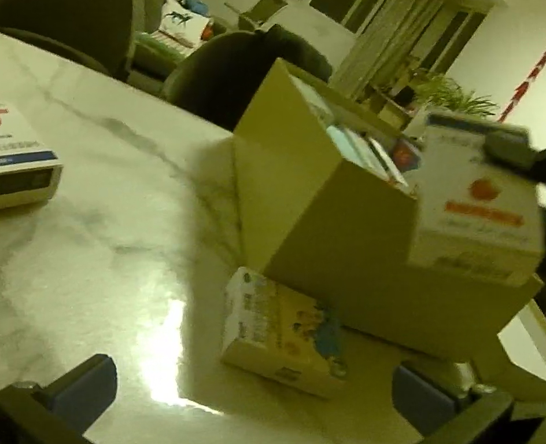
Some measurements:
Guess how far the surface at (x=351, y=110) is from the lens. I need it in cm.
Roughly 49.7 centimetres.

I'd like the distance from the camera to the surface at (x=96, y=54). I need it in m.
Roughly 0.964 metres.

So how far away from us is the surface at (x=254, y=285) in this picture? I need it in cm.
Roughly 25.3 centimetres.

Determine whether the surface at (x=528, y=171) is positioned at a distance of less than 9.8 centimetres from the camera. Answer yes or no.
No.

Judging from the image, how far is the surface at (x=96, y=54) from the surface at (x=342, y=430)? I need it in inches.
Roughly 40.9 inches.

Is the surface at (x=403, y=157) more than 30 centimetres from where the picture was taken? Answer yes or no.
Yes.

